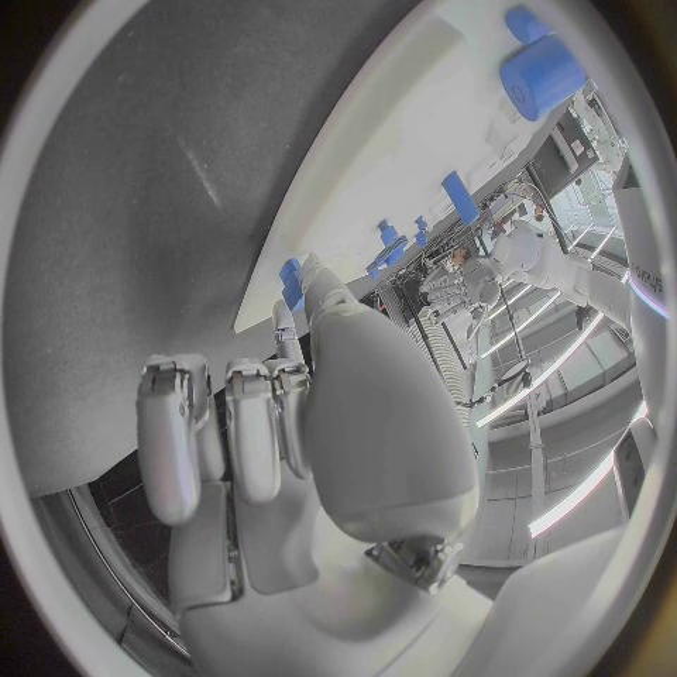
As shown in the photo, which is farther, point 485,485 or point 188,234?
point 485,485

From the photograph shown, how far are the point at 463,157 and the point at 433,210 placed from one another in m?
0.136

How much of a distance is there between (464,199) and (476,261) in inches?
14.05

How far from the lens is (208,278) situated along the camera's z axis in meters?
0.097

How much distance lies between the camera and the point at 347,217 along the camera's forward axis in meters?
0.099

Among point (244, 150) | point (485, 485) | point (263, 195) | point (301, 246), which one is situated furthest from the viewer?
point (485, 485)

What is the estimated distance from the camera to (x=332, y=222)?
9.4cm

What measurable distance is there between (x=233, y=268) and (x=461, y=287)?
503 mm

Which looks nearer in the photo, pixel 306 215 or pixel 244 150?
pixel 244 150

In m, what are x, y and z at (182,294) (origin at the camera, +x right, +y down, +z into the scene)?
(-0.086, -0.020, 0.089)

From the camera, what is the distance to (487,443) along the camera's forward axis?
7.741ft

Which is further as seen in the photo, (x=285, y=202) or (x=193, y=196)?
(x=285, y=202)

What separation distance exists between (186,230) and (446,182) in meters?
0.182

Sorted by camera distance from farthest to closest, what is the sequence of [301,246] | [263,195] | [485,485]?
[485,485] → [301,246] → [263,195]

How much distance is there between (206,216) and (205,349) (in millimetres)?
141

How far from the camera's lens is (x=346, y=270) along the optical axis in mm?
244

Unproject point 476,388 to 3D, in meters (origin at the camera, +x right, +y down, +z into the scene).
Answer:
(2.426, 0.688, 2.621)

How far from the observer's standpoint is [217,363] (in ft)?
0.769

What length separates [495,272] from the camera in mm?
333

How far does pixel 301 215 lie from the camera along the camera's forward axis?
3.32 inches

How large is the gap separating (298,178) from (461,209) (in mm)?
137

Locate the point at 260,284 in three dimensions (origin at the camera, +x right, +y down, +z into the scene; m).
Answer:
(-0.052, -0.031, 0.131)

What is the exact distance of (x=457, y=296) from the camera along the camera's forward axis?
429 millimetres
